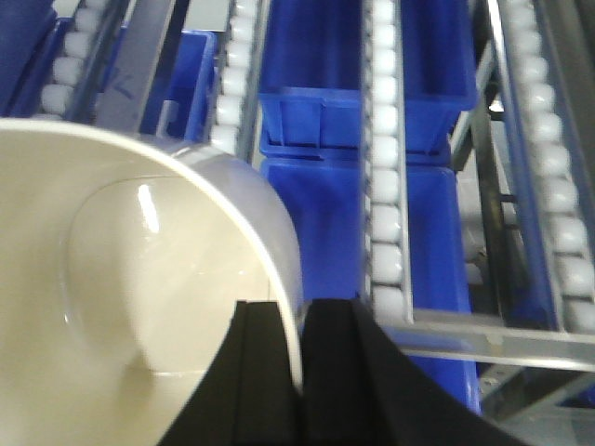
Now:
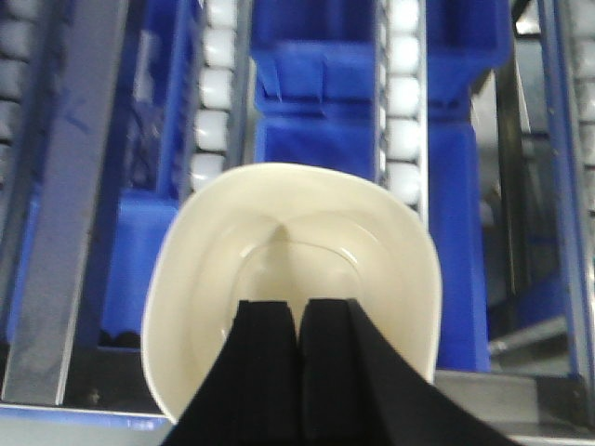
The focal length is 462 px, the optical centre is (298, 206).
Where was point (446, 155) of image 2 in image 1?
[430, 197]
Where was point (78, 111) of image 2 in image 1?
[125, 84]
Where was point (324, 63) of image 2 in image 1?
[322, 105]
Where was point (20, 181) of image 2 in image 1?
hidden
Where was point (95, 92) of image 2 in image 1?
[140, 71]
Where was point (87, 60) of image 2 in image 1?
[136, 51]
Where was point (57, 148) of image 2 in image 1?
[105, 108]
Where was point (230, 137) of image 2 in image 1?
[244, 114]
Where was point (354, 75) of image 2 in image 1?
[347, 120]
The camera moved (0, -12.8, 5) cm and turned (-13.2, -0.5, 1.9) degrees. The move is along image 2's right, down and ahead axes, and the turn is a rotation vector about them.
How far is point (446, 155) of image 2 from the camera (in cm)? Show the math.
Match in image 1: (430, 197)
Lens distortion: small
With the camera's turn undone = (430, 197) rotated by (13.2, 0.5, -1.9) degrees = (437, 83)
Parallax in y = 83 - 155 = -72 px
Pixels from centre = 83 - 206 = -123 px
Depth = (focal length * move down - pixels from centre * move ahead) / parallax = (462 * (-12.8) - (-123) * 5) / (-72) = (-5913.6 - (-615)) / (-72) = -5298.6 / (-72) = 73.6 cm
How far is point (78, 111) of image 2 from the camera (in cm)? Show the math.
Match in image 1: (125, 84)
Lens distortion: small
With the camera's turn undone = (125, 84) rotated by (13.2, 0.5, -1.9) degrees = (108, -32)
Parallax in y = -32 - 111 = -143 px
Pixels from centre = -32 - 206 = -238 px
Depth = (focal length * move down - pixels from centre * move ahead) / parallax = (462 * (-12.8) - (-238) * 5) / (-143) = (-5913.6 - (-1190)) / (-143) = -4723.6 / (-143) = 33.0 cm
